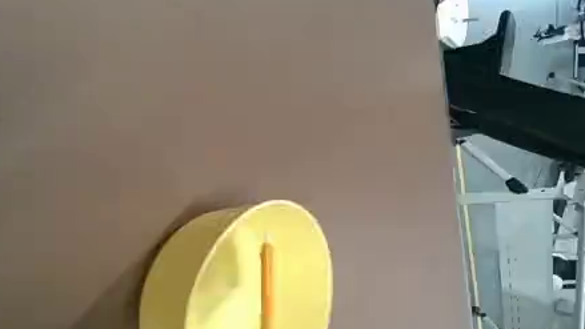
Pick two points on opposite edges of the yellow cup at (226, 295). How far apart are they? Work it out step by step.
Physical span ≈ 11.4 cm
Opposite edges: (137, 327), (331, 258)
Apparent span = sqrt((331 - 137)^2 + (327 - 258)^2) = 206 px
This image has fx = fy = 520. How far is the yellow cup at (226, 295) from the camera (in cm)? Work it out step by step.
Distance from the camera = focal length * physical span / apparent span = 520 * 11.4 / 206 = 28.8 cm
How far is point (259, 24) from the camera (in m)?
0.298
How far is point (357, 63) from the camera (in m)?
0.393
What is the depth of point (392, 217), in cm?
47.9
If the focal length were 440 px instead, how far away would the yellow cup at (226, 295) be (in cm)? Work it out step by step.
Distance from the camera = focal length * physical span / apparent span = 440 * 11.4 / 206 = 24.3 cm
